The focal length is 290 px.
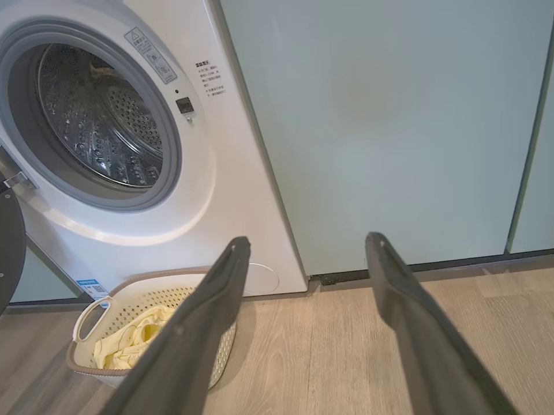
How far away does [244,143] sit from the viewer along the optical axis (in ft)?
1.50

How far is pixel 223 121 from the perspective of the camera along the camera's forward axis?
1.449ft

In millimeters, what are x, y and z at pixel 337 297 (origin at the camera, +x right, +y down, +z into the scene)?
(140, 210, 644)

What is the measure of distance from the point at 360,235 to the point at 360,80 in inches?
11.11

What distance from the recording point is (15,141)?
0.54 m

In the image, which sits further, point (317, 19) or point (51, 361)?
point (51, 361)

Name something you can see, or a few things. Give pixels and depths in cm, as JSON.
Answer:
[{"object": "white basket handle", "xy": [82, 319], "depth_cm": 59.7}]

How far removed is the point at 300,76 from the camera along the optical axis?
15.25 inches

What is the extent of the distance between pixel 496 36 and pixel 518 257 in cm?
43.8

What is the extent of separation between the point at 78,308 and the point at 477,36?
1156mm

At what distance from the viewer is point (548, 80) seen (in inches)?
13.14

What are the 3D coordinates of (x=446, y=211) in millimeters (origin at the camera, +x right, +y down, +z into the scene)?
(303, 8, 474)

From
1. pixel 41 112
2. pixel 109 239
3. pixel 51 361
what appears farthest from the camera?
pixel 51 361

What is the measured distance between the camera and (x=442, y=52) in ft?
1.12

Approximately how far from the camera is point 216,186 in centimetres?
51.4

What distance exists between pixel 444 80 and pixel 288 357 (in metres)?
0.55

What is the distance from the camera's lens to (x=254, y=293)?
0.68 m

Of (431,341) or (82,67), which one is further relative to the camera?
(82,67)
